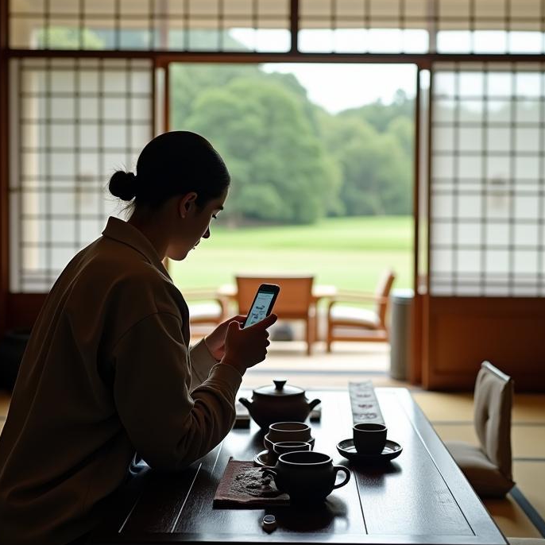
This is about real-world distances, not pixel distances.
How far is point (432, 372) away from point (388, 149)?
12.8 meters

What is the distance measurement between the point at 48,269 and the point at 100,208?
542 millimetres

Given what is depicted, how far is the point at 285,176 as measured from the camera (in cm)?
1769

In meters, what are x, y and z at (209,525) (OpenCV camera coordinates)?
(-0.11, 0.44, 1.59)

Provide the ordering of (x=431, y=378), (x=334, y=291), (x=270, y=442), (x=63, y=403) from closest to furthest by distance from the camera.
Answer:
(x=63, y=403)
(x=270, y=442)
(x=431, y=378)
(x=334, y=291)

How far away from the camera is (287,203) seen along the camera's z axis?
17783 mm

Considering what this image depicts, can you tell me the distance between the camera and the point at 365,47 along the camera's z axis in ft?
19.8

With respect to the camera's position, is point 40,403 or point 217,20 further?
point 217,20

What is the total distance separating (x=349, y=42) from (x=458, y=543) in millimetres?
11269

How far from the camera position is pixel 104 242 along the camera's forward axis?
1820 mm

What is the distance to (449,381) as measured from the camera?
5.82 meters

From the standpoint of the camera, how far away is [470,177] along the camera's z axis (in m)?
5.94

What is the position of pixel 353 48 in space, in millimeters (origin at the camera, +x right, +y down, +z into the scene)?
(1074, -2961, 11923)

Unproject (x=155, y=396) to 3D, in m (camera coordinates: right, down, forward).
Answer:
(-0.21, 0.22, 1.65)

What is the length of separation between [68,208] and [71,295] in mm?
4431

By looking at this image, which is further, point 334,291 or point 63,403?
point 334,291

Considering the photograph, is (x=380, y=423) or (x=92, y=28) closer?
(x=380, y=423)

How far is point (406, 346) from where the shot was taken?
6.02 m

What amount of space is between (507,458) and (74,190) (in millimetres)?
3623

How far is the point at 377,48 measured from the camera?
19.1 feet

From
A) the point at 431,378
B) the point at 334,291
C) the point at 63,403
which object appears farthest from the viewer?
the point at 334,291

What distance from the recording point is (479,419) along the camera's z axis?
3.57 metres

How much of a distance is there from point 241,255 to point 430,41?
1083cm
